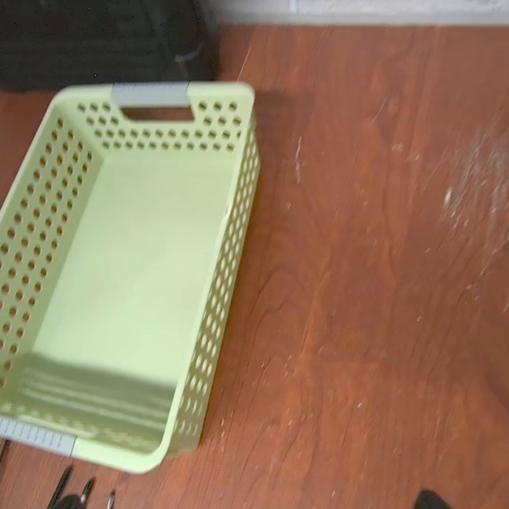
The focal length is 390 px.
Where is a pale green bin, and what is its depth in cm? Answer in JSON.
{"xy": [80, 351], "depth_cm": 37.2}
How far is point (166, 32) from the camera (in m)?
0.368
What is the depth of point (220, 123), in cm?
36.4
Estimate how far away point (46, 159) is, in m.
0.379
